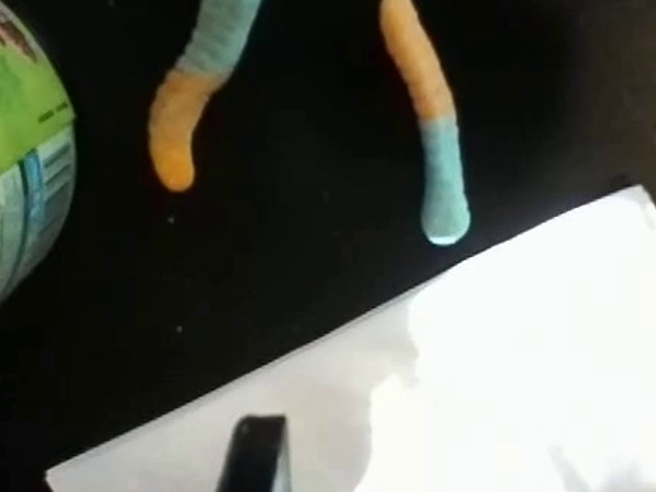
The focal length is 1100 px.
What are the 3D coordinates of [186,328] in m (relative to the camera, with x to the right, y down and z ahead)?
(-0.034, 0.020, 0.265)

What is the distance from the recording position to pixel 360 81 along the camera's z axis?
246 millimetres

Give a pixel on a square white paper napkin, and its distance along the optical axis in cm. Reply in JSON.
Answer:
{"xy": [525, 434], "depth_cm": 26.7}

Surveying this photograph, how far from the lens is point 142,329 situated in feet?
0.874

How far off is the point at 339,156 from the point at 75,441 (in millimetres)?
99

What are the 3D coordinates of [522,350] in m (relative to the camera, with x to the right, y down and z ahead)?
(0.047, 0.025, 0.261)

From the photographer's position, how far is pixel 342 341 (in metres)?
0.263

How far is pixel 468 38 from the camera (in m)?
0.242

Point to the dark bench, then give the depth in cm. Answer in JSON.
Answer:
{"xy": [647, 75], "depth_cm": 24.2}

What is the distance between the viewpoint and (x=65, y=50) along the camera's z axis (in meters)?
0.249

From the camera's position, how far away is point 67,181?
0.805ft

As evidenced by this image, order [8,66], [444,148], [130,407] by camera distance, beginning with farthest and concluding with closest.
[130,407]
[444,148]
[8,66]

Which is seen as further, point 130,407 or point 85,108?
point 130,407

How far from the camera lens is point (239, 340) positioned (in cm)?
26.6

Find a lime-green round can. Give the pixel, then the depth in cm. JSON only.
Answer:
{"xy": [18, 91], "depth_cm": 22.2}

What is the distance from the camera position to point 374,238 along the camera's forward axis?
25.6 cm

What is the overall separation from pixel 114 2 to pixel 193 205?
4.8 cm

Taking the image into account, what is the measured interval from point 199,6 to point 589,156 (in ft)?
0.304

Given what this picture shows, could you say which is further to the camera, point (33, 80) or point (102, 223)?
point (102, 223)

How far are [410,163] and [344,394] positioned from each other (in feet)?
0.194
